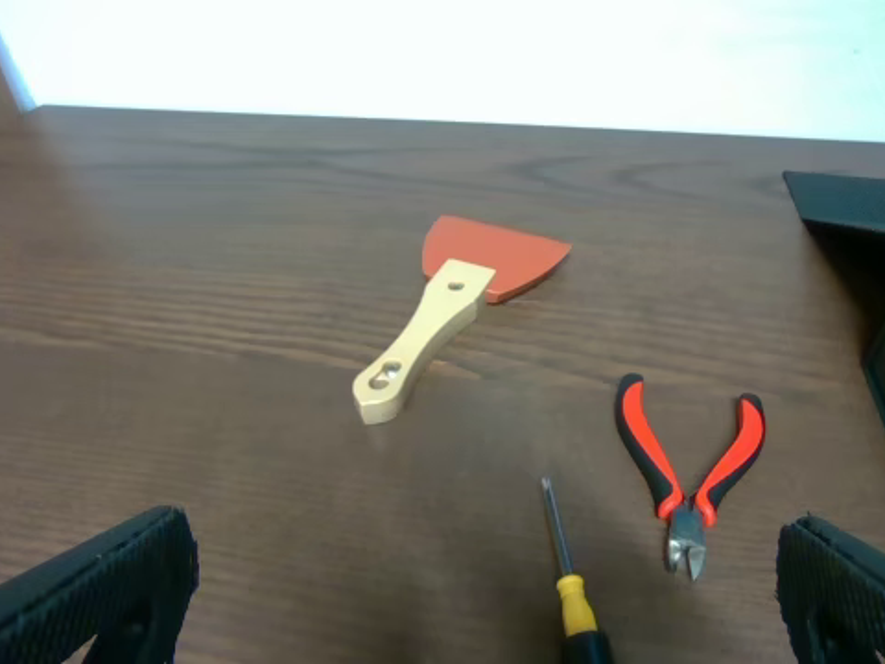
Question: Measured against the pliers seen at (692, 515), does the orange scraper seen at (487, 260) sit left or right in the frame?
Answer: left

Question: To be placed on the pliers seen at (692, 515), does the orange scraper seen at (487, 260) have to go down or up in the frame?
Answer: down

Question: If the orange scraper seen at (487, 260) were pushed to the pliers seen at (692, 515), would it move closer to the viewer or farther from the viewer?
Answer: closer

